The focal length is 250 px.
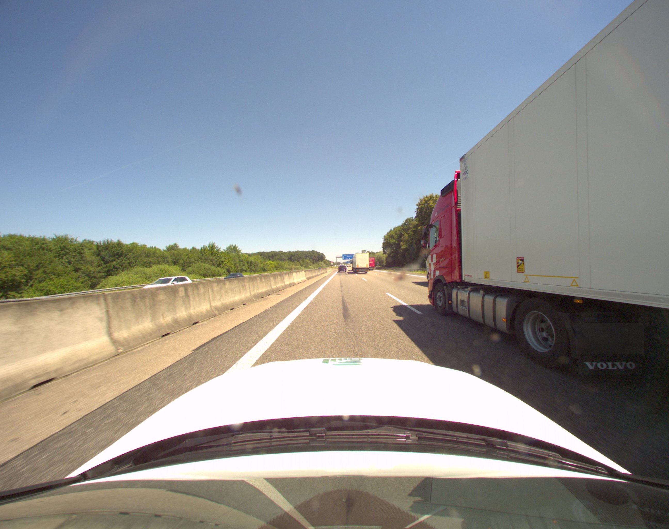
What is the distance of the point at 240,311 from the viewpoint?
880 centimetres

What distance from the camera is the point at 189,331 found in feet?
20.5

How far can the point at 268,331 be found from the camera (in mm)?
5953

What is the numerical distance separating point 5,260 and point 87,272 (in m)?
8.48

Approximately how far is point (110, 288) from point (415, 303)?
40968mm

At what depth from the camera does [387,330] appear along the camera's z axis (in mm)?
5794

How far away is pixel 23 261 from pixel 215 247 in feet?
141

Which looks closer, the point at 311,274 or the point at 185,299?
the point at 185,299

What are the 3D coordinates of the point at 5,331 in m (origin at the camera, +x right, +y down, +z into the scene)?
(-4.33, 0.88, 3.25)

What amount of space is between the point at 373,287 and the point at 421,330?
1144 cm

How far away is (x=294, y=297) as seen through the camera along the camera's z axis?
489 inches

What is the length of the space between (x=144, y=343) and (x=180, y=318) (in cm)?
142

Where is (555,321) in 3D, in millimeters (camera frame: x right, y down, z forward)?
(3030, 810, 3505)

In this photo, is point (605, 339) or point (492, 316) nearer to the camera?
point (605, 339)

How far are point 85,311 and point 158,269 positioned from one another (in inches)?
1728

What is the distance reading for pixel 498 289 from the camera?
5.28m

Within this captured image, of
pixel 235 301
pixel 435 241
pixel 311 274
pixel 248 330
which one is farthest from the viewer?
pixel 311 274

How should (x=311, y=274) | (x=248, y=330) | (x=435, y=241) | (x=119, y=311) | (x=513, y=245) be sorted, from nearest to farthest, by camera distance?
(x=513, y=245) → (x=119, y=311) → (x=248, y=330) → (x=435, y=241) → (x=311, y=274)

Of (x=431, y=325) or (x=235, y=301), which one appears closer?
(x=431, y=325)

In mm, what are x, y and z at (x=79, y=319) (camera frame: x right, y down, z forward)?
(-4316, 925, 4155)

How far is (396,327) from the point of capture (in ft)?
19.6

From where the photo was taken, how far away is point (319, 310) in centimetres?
871

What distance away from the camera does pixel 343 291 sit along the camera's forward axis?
49.9 ft
